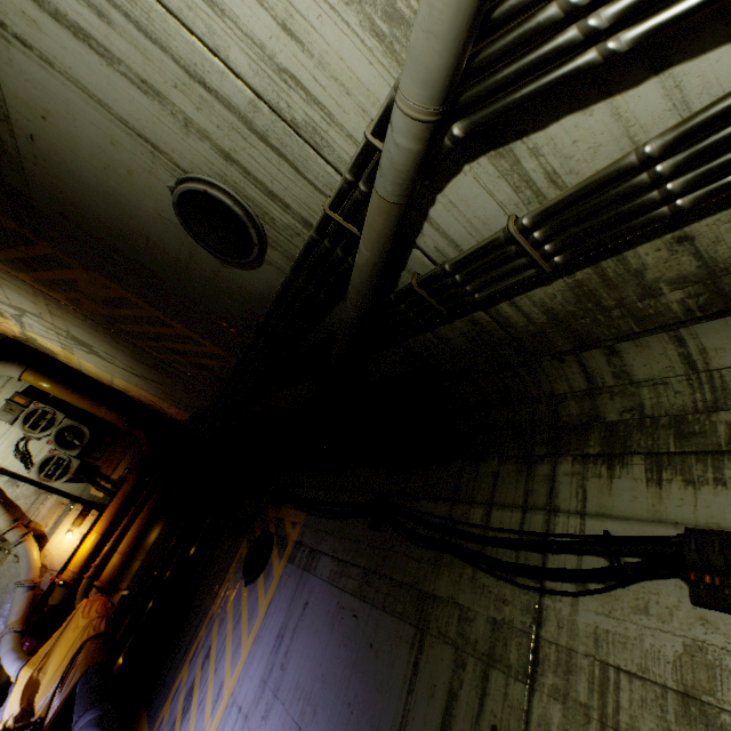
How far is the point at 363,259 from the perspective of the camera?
99.9 inches

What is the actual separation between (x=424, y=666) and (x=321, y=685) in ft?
4.51

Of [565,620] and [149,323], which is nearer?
[565,620]

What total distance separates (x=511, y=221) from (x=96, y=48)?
272cm

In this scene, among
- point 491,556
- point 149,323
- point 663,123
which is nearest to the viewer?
point 663,123

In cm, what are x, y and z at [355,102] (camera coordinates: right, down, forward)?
(-5, -142, 197)

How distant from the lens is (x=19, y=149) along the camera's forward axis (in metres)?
3.28

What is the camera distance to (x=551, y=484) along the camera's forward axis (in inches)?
116

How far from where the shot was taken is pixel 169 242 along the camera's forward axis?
368cm

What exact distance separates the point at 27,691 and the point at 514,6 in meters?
12.1

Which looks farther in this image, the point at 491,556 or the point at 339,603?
the point at 339,603

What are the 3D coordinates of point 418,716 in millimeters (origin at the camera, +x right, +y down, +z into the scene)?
(398, 2631, 2738)

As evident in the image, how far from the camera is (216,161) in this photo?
2.62 metres

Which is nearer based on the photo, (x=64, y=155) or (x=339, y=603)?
(x=64, y=155)

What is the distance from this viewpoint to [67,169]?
10.8ft

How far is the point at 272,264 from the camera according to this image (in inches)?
133

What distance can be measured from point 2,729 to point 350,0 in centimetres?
1176

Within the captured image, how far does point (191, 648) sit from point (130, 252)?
647 cm

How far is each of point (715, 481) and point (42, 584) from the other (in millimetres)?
13430

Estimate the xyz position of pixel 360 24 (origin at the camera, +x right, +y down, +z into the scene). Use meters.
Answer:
(-0.02, -1.57, 1.68)

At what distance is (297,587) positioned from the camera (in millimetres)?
4840

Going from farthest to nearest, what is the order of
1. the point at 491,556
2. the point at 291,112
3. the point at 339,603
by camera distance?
the point at 339,603, the point at 491,556, the point at 291,112

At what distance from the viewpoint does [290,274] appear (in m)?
3.17
